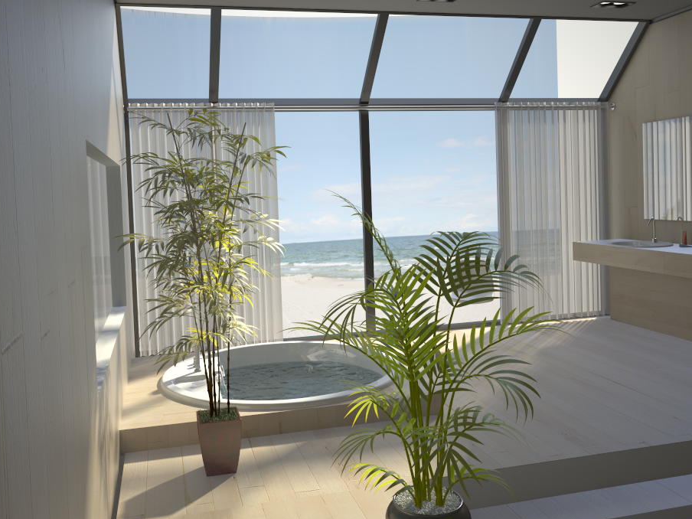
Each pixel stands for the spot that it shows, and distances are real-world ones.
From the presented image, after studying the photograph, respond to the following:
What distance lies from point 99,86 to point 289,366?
269cm

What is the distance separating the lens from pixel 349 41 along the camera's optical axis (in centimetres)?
1613

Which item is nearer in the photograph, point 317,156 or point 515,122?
point 515,122

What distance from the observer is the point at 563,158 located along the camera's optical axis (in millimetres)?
6468

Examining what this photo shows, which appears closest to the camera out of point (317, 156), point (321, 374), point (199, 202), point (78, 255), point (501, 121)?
point (78, 255)

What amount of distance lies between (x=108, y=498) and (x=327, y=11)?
3848 millimetres

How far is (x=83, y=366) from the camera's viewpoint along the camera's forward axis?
7.08 feet

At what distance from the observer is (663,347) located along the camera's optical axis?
5.48m

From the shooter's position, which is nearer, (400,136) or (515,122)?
(515,122)

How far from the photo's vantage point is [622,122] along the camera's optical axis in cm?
645

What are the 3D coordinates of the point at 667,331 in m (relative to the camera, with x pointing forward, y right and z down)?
(5.93, 2.75, 0.61)

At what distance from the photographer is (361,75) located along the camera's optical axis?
53.3 ft

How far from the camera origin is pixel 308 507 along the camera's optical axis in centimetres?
293

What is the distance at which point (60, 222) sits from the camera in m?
1.79

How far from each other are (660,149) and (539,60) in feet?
36.3

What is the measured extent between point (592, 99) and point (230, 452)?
515 centimetres

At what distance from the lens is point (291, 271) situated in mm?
16444

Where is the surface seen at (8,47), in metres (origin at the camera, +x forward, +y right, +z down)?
(1.22, -0.63, -0.39)

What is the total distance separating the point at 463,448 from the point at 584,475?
1.60m

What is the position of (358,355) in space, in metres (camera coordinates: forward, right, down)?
(5.14, 0.09, 0.72)

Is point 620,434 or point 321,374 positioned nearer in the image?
point 620,434

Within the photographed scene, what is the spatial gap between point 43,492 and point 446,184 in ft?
51.4

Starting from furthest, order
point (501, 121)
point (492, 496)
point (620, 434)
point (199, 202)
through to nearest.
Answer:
point (501, 121) > point (620, 434) > point (492, 496) > point (199, 202)
